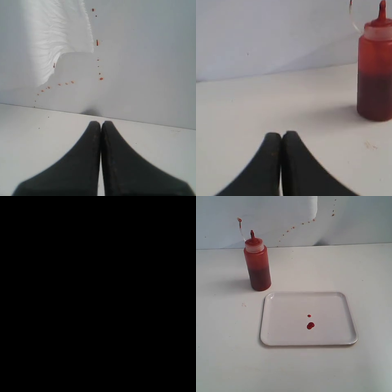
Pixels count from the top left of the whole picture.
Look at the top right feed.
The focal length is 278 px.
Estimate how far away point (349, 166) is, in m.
0.403
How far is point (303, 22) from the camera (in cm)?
64.9
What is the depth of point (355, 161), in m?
0.410
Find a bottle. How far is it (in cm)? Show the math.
Pixel: (380, 69)
Edges: (376, 120), (384, 0)
Span in pixels = sqrt((384 - 376)^2 + (120 - 0)^2) = 120 px
Actual span ≈ 20.1 cm
Depth = focal length * actual span / span in pixels = 278 * 20.1 / 120 = 46.6 cm
